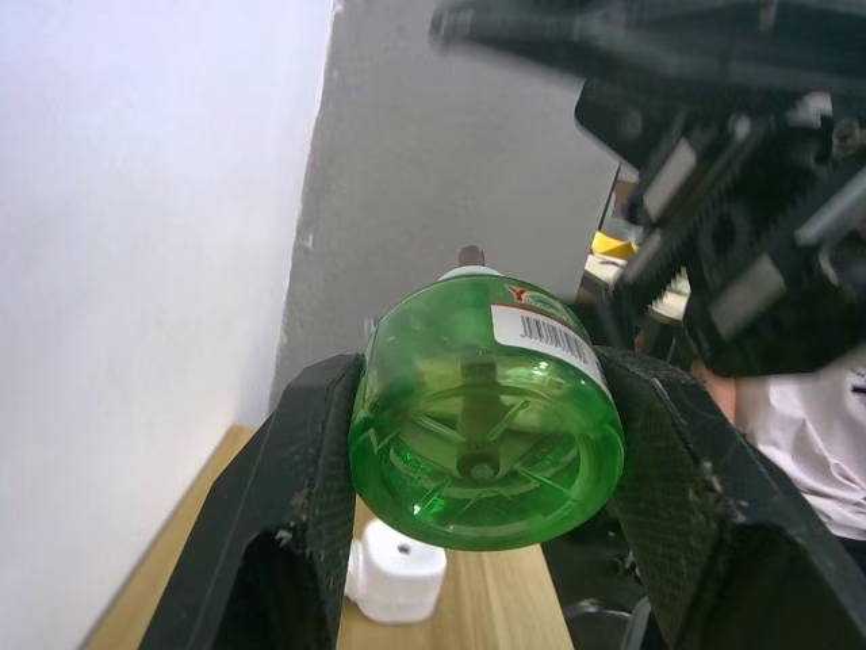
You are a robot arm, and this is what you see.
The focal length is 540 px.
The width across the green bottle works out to 3.9 cm.
